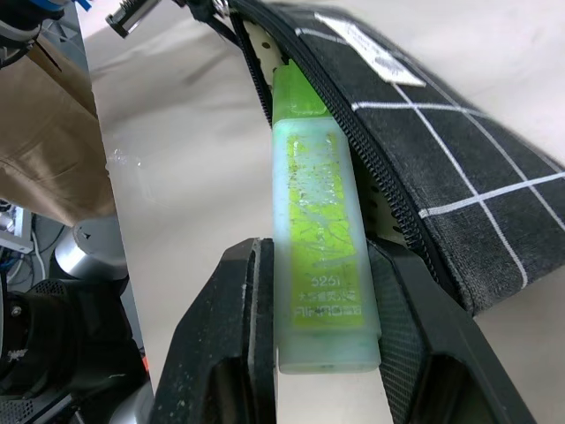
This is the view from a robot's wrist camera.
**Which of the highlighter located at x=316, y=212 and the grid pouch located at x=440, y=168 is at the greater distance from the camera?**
It would be the grid pouch.

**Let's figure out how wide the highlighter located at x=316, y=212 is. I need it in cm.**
Close to 2.4 cm.

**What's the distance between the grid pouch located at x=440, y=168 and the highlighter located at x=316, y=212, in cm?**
It comes to 5.0 cm.

